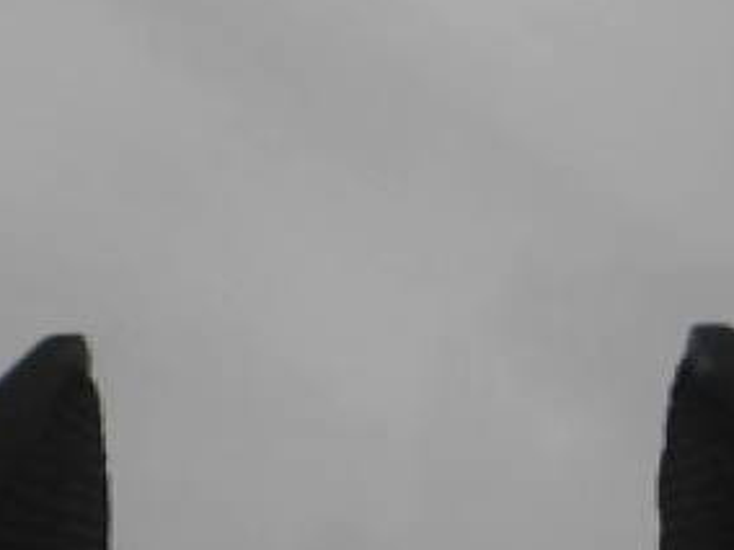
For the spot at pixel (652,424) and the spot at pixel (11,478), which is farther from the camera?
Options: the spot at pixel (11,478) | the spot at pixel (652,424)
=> the spot at pixel (652,424)
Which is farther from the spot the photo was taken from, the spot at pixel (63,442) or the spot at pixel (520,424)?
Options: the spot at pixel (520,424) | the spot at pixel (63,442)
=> the spot at pixel (520,424)
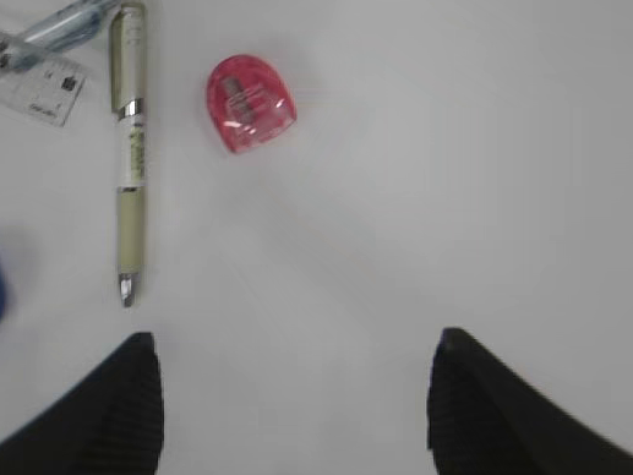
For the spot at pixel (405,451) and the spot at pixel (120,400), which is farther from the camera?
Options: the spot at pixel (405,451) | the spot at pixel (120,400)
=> the spot at pixel (405,451)
